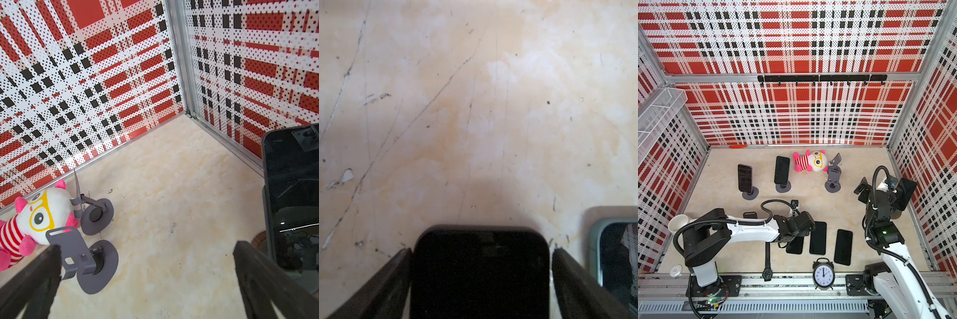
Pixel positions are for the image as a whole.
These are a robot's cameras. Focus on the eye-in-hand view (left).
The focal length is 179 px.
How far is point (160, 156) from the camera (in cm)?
48.4
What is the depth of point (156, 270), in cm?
30.1
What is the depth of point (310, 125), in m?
0.181
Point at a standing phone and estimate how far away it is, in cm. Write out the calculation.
Pixel: (306, 199)
Edge pixels: (300, 126), (312, 269)
Size in the image = √((312 − 300)² + (269 − 126)²) = 144 px
Physical size ≈ 14.4 cm
Distance from the camera = focal length × physical size ÷ size in the image = 179 × 14.4 ÷ 144 = 17.9 cm
